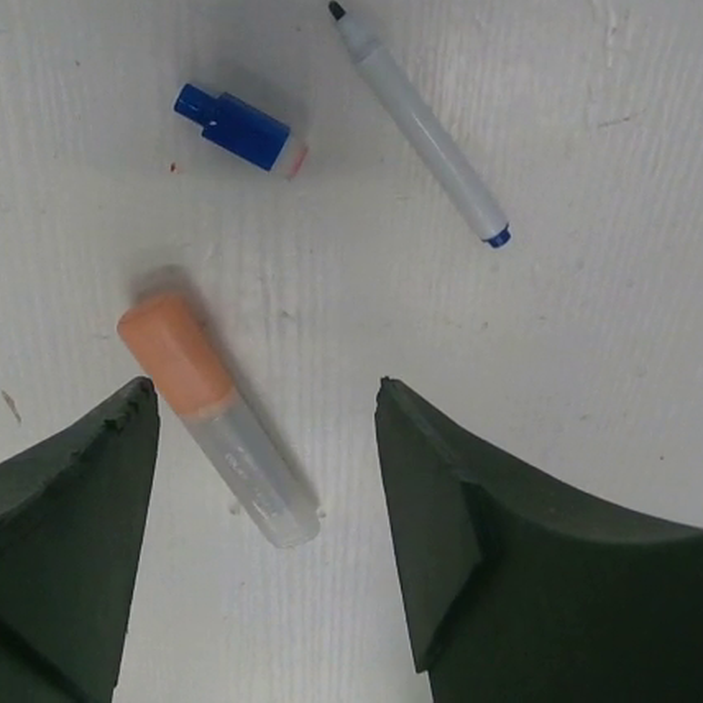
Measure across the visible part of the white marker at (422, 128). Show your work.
Actual size ≈ 8.8 cm
Edge pixels: (331, 2), (505, 243)
Apparent size = sqrt((505 - 331)^2 + (243 - 2)^2) = 297 px
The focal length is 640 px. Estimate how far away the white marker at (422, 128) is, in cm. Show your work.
Distance = focal length * actual size / apparent size = 640 * 8.8 / 297 = 19.0 cm
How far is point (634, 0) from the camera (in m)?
0.171
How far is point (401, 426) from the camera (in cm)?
11.9
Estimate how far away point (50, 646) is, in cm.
7.7
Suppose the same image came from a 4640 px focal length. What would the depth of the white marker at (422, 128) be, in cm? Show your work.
Distance = focal length * actual size / apparent size = 4640 * 8.8 / 297 = 137.5 cm
